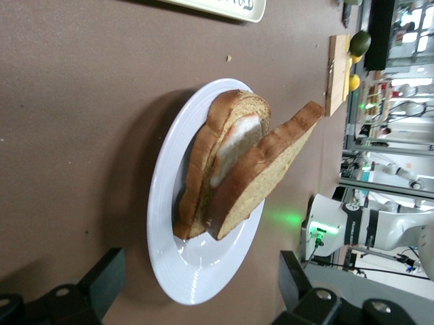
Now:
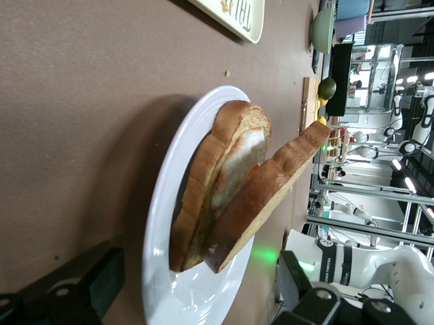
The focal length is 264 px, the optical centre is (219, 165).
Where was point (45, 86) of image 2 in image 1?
[61, 111]
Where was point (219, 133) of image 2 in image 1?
[212, 124]
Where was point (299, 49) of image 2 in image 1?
[322, 7]
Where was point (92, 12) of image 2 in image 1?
[90, 42]
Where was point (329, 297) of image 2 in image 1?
on the gripper
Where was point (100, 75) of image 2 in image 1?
[102, 92]
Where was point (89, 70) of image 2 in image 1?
[93, 89]
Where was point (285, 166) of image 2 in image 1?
[266, 153]
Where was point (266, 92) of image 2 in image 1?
[278, 64]
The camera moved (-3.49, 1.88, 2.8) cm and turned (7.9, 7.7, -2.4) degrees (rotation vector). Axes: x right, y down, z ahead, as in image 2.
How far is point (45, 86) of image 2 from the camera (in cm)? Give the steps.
Same point in image 1: (61, 111)
Lens distortion: small
Without the rotation = (61, 111) rotated by (-7.9, -7.7, 2.4) degrees = (14, 137)
Disparity in y = 137 - 86 = 51 px
Pixels from centre = 137 - 165 = -28 px
Depth = (focal length × move down - pixels from centre × move ahead) / disparity = (264 × 1.88 - (-28) × 2.8) / 51 = (496.32 - (-78.4)) / 51 = 574.72 / 51 = 11.3 cm
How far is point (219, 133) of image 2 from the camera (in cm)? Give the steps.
Same point in image 1: (212, 124)
Lens distortion: small
Without the rotation = (212, 124) rotated by (-7.9, -7.7, 2.4) degrees = (177, 159)
Disparity in x = 177 - 219 = -42 px
Pixels from centre = 177 - 219 = -42 px
Depth = (focal length × move right - pixels from centre × move ahead) / disparity = (264 × (-3.49) - (-42) × 2.8) / (-42) = (-921.36 - (-117.6)) / (-42) = -803.76 / (-42) = 19.1 cm
